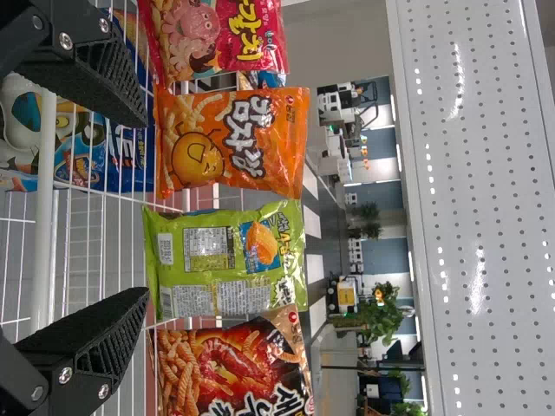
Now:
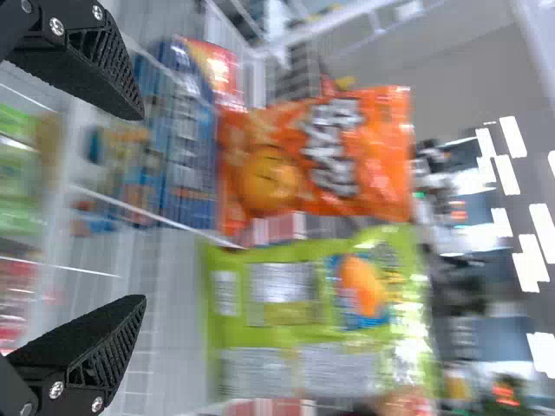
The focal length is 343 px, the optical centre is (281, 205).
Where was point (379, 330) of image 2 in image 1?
[274, 272]
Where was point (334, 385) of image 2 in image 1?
[241, 306]
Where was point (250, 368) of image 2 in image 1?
[184, 299]
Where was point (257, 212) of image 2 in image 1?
[187, 184]
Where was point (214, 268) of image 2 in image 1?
[157, 231]
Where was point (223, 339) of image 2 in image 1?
[164, 280]
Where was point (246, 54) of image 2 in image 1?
hidden
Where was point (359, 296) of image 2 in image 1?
[261, 250]
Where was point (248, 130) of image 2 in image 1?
[178, 114]
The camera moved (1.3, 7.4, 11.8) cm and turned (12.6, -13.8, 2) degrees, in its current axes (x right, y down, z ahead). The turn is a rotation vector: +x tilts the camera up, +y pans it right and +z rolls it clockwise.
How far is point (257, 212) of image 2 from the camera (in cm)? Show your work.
Same point in image 1: (187, 184)
Lens distortion: small
Corrected for the turn = (187, 184) rotated by (-12.6, 13.8, -2) degrees = (272, 261)
Shift in y = 261 − 212 = 49 px
Pixels from centre = 261 − 205 = 56 px
Depth = (focal length × move down − pixels from centre × move ahead) ÷ shift = (343 × 7.4 − 56 × 11.8) ÷ 49 = (2538.2 − 660.8) ÷ 49 = 1877.4 ÷ 49 = 38.3 cm
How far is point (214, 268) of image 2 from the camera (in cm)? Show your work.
Same point in image 1: (157, 231)
Lens distortion: small
Corrected for the turn = (157, 231) rotated by (-12.6, 13.8, -2) degrees = (244, 309)
Shift in y = 309 − 268 = 41 px
Pixels from centre = 309 − 205 = 104 px
Depth = (focal length × move down − pixels from centre × move ahead) ÷ shift = (343 × 7.4 − 104 × 11.8) ÷ 41 = (2538.2 − 1227.2) ÷ 41 = 1311 ÷ 41 = 32.0 cm
